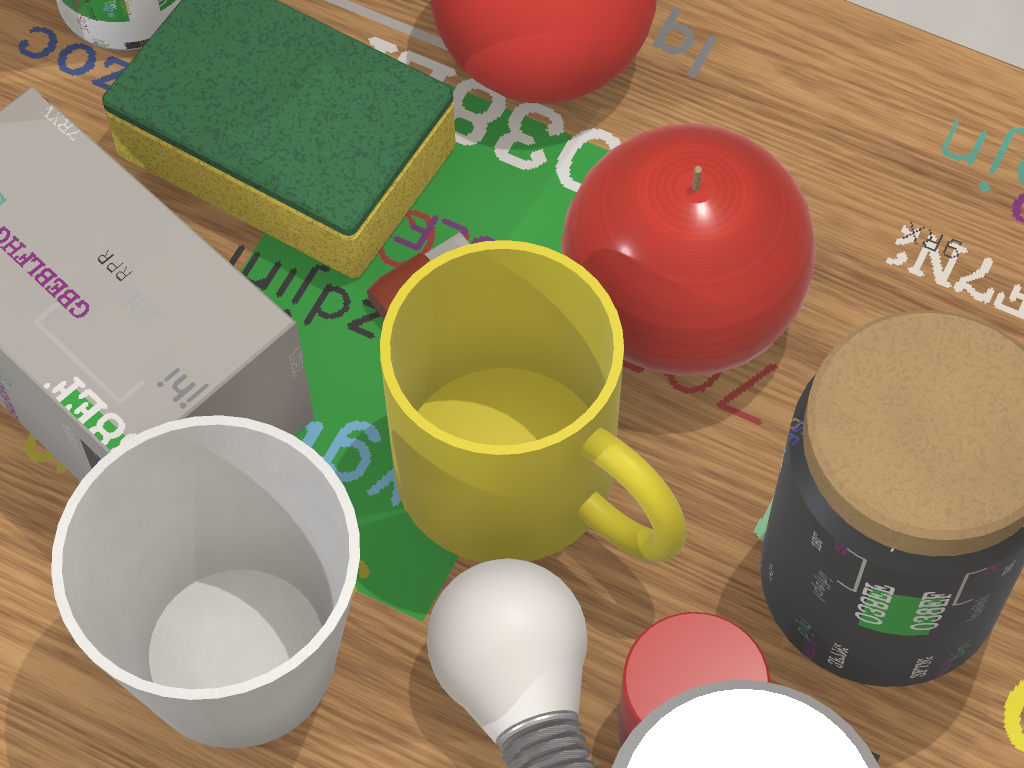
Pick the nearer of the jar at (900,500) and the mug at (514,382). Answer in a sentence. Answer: Between the jar at (900,500) and the mug at (514,382), the one closer to the camera is the jar.
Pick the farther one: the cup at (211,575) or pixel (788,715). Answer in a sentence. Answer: Measured from the camera, the farther of the cup at (211,575) and pixel (788,715) is the cup at (211,575).
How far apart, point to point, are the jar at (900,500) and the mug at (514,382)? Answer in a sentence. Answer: The estimated distance from the mug at (514,382) to the jar at (900,500) is 18 cm.
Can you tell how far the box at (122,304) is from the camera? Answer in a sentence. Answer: The box at (122,304) has a depth from the camera of 69 cm.
